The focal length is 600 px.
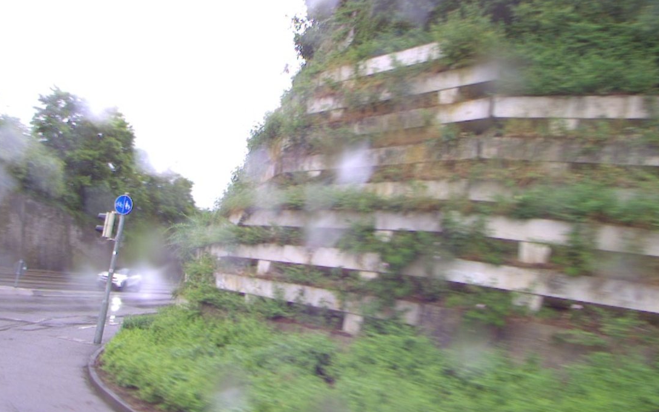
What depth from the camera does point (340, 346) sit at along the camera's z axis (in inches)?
279

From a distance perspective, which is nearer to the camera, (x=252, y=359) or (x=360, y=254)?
(x=252, y=359)

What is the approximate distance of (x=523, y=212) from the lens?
7.24 metres

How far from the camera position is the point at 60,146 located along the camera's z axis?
1950 inches

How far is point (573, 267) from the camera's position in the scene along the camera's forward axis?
22.1 feet

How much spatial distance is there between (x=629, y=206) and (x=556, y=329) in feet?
5.01

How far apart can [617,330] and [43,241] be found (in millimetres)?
42517

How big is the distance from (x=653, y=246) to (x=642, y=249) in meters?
0.14

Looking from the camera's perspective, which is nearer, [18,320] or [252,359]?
[252,359]

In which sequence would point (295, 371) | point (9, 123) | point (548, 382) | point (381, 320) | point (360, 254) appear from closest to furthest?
point (548, 382) < point (295, 371) < point (381, 320) < point (360, 254) < point (9, 123)

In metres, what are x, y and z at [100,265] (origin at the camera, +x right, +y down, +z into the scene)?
(-19.65, 4.87, 49.76)

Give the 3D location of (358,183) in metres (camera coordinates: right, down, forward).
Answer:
(0.44, -0.31, 9.36)

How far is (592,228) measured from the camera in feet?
22.5

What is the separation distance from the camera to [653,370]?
5.94 meters

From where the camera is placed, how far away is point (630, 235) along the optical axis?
21.9 ft

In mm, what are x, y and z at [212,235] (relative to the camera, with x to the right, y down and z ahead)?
(-2404, 595, 12101)

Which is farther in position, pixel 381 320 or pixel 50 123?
pixel 50 123

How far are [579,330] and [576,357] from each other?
11.6 inches

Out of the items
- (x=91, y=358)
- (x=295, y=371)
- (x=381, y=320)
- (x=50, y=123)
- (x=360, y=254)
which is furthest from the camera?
(x=50, y=123)

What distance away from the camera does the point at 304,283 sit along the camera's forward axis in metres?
8.82

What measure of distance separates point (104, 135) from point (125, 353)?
46.3m

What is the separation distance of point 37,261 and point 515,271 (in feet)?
133

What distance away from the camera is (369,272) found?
27.0 feet
